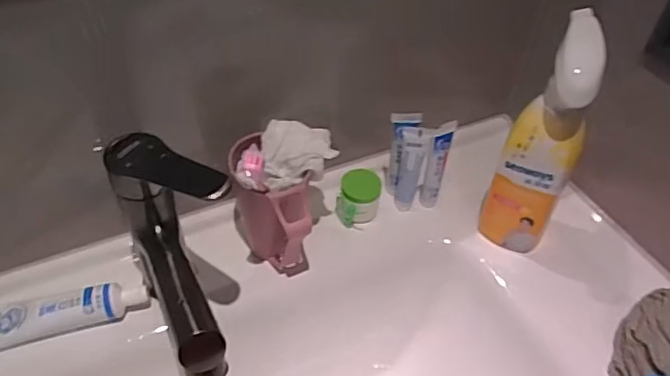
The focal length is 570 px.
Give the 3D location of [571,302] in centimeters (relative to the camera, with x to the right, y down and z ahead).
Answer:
(23.2, 11.3, 55.9)

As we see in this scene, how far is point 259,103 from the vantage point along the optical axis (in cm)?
65.7

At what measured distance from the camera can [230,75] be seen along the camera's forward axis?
0.635 meters

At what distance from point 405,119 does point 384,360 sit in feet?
0.854

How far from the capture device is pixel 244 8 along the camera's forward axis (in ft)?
2.054

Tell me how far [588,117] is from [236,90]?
0.398 m

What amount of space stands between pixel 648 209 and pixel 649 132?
8.5cm

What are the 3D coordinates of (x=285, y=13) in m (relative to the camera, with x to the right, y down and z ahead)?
(-0.056, -0.199, 0.647)

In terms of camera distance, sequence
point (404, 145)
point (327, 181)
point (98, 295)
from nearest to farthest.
point (98, 295), point (404, 145), point (327, 181)

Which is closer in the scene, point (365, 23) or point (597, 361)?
point (597, 361)

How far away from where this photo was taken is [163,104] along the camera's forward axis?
0.589 meters

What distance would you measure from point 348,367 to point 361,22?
0.395 m

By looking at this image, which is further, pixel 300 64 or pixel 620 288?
pixel 300 64

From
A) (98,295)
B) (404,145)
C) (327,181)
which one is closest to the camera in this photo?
(98,295)

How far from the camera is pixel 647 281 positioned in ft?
1.909

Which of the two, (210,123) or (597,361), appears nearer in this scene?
(597,361)

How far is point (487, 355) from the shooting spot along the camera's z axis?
1.878 ft

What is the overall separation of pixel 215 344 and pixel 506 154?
0.324 m

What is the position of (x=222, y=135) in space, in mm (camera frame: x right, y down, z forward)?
(-126, -59, 637)

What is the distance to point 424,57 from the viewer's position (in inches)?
27.17

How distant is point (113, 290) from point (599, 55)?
18.14 inches

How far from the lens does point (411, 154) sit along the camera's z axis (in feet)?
1.881

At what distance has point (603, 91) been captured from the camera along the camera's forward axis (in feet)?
2.033
